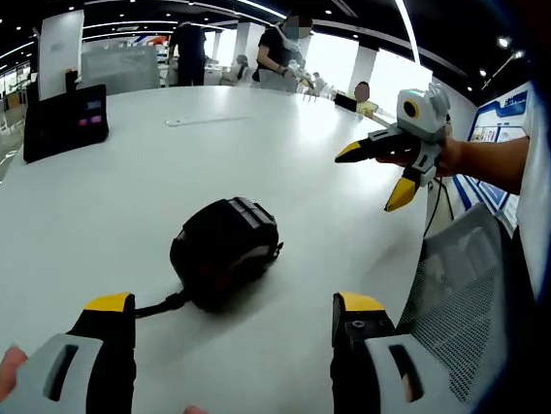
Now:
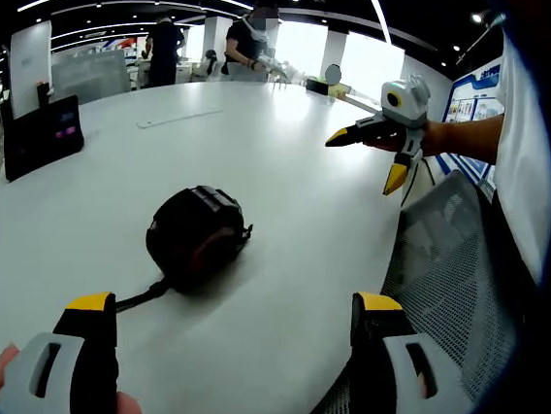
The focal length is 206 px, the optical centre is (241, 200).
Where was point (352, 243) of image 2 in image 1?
[376, 269]
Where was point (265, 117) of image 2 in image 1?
[295, 128]
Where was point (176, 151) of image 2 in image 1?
[204, 153]
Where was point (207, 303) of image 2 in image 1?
[226, 321]
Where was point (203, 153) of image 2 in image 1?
[232, 159]
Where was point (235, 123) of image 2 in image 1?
[265, 132]
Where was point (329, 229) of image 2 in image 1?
[355, 253]
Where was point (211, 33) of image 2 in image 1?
[243, 39]
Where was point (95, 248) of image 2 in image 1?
[110, 246]
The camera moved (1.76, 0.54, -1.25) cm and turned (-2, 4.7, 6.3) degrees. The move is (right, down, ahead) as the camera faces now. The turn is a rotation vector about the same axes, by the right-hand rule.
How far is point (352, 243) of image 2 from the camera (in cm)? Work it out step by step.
Same point in image 1: (376, 269)
Lens distortion: too large to triangulate
Depth ≈ 25.7 cm
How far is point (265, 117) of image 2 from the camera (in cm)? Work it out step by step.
Same point in image 1: (295, 128)
Lens distortion: too large to triangulate
Depth ≈ 65.4 cm
